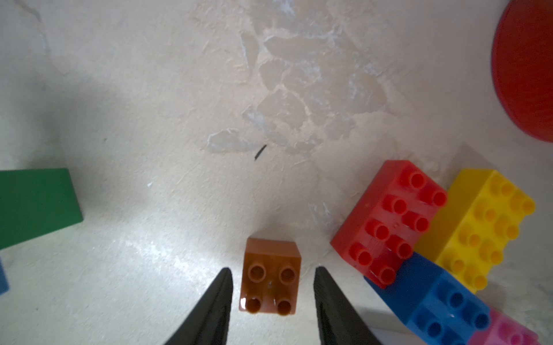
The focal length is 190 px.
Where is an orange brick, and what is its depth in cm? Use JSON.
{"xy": [269, 277], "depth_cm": 10.3}
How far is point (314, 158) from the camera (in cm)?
12.5
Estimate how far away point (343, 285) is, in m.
0.131
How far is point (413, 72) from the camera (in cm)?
12.6
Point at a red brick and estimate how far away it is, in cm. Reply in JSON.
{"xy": [389, 221], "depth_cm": 11.1}
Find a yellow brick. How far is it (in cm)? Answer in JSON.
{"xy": [484, 227], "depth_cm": 11.3}
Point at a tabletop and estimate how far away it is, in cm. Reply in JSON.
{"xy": [150, 120], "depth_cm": 11.7}
